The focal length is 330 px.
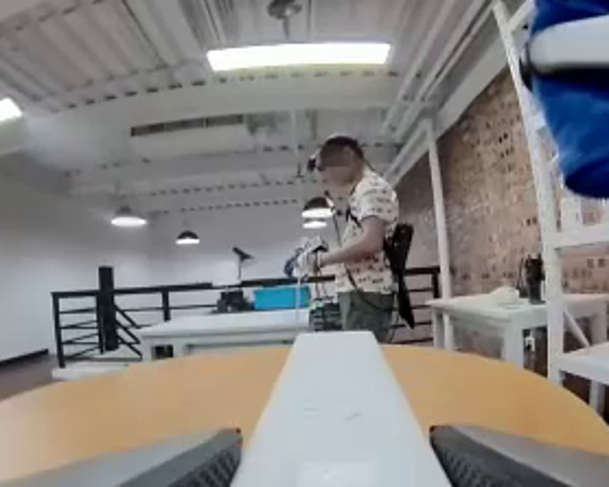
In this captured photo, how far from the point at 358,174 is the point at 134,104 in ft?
7.649

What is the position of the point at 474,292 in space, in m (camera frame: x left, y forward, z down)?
(-1.466, 2.626, 0.412)

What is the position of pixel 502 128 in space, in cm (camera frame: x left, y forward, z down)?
(-139.8, 209.1, -84.5)

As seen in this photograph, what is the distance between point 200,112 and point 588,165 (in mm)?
3020

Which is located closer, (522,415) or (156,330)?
(522,415)

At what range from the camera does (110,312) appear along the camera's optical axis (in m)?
2.804

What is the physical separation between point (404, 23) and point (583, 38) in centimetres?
257.0

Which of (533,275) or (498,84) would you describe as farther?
(498,84)

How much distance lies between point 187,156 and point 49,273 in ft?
7.011

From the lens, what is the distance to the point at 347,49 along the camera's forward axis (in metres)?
1.819

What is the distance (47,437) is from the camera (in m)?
0.381

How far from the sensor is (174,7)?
1898 millimetres

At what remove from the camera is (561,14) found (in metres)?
0.126

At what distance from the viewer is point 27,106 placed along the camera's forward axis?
2.472 m

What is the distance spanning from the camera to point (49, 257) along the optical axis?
338.8cm

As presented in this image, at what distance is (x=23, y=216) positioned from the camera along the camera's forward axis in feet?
10.096

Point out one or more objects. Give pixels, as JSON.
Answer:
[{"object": "power strip", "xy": [325, 437]}]

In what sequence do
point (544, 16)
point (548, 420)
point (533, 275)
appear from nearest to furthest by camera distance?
point (544, 16), point (548, 420), point (533, 275)
